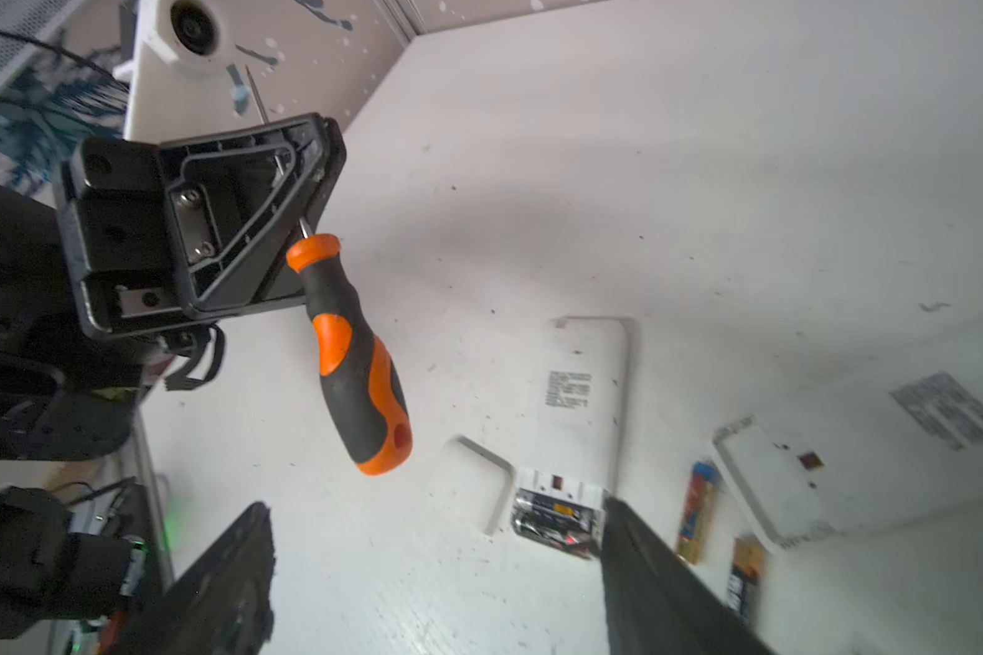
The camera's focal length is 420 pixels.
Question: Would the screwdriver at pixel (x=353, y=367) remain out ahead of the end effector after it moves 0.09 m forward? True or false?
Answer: False.

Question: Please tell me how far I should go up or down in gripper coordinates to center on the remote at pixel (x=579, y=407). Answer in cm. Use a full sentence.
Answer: The up/down offset of the remote at pixel (x=579, y=407) from the tool axis, in gripper coordinates, is 8 cm down.

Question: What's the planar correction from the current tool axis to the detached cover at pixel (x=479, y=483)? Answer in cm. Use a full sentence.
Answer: The in-plane displacement from the gripper axis to the detached cover at pixel (x=479, y=483) amounts to 3 cm to the right and 14 cm down.

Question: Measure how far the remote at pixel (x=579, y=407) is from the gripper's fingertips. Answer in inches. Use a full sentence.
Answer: The distance separating the remote at pixel (x=579, y=407) from the fingertips is 7 in.

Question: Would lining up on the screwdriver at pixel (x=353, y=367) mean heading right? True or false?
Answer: False.

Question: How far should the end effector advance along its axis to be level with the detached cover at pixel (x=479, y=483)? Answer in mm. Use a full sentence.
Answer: Along where the gripper points, the separation between its tips and the detached cover at pixel (x=479, y=483) is 120 mm.

